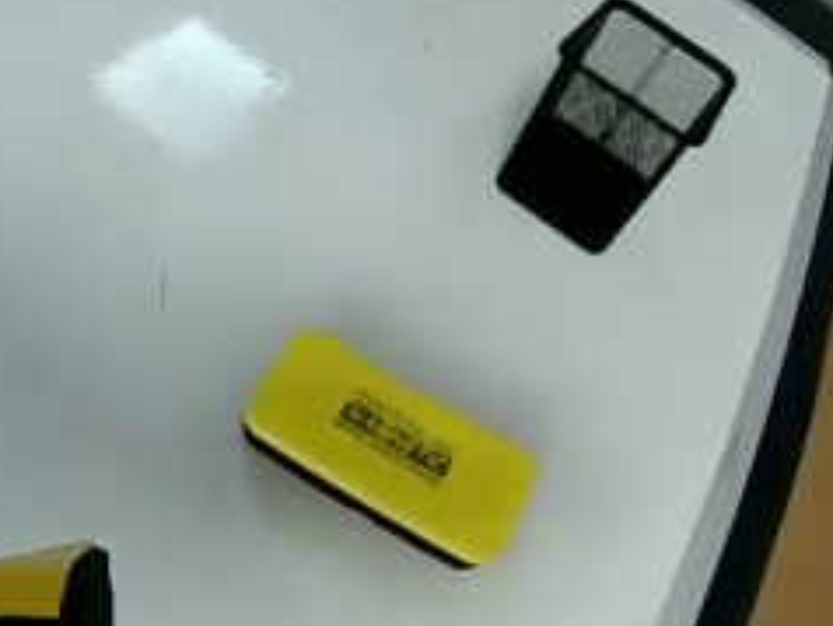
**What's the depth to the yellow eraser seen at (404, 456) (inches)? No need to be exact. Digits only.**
10

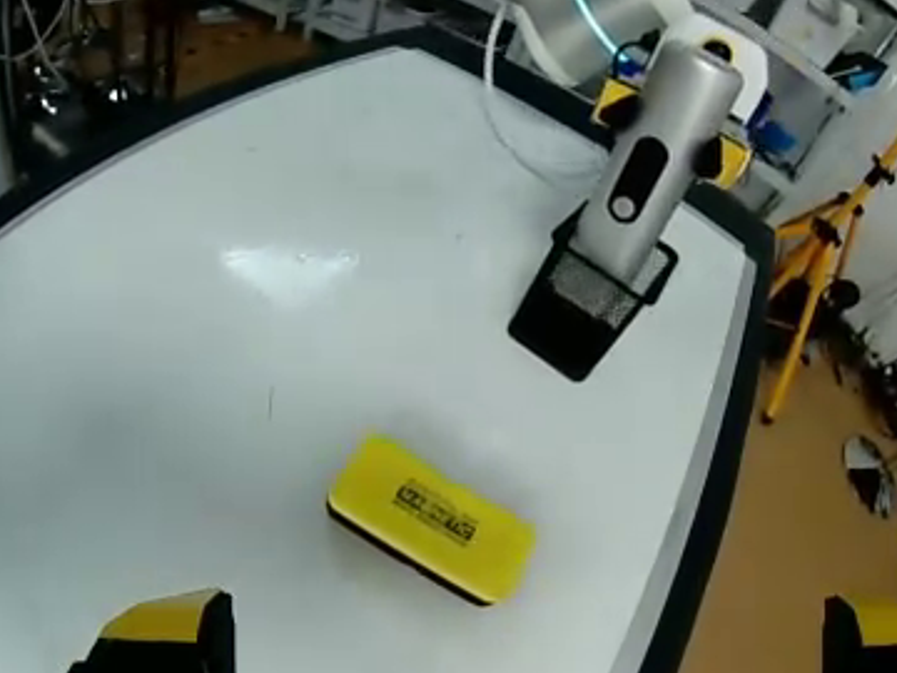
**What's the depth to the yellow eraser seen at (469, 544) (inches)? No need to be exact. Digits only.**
10

